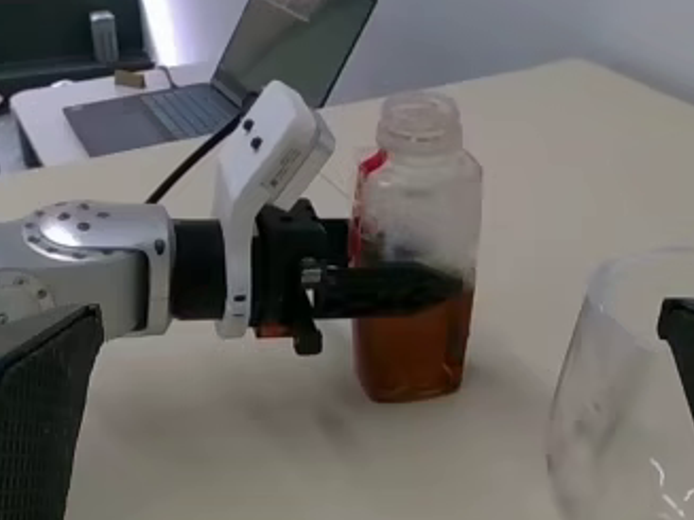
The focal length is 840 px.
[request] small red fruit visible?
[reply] no
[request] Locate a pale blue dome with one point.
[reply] No pale blue dome in view, so I can't say.
[request] Find which of the surface at (143, 94) and the reddish-brown drink lies farther from the camera.
[reply] the surface at (143, 94)
